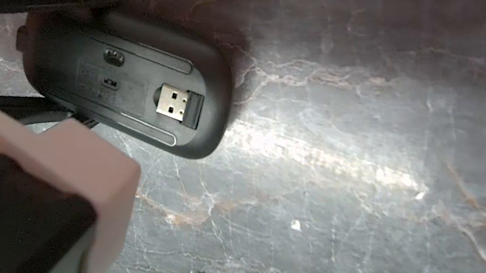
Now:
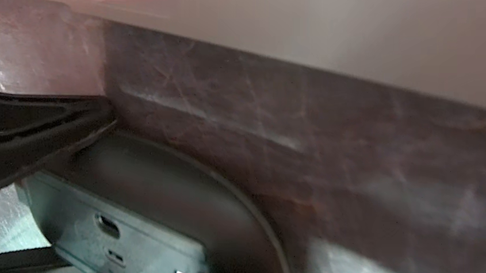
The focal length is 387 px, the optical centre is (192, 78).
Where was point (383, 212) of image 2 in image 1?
out of view
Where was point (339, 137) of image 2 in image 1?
out of view
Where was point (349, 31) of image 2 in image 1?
out of view
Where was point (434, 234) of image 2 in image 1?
out of view
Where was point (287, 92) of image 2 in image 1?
out of view
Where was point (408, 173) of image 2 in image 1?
out of view
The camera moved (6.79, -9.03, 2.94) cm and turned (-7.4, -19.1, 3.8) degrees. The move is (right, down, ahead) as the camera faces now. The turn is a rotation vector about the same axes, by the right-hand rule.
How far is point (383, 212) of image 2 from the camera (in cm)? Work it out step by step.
Match in image 1: out of view, so can't triangulate
Depth by eye ≈ 8.6 cm
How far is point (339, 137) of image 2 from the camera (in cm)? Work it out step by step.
Match in image 1: out of view, so can't triangulate
Depth by eye ≈ 8.7 cm
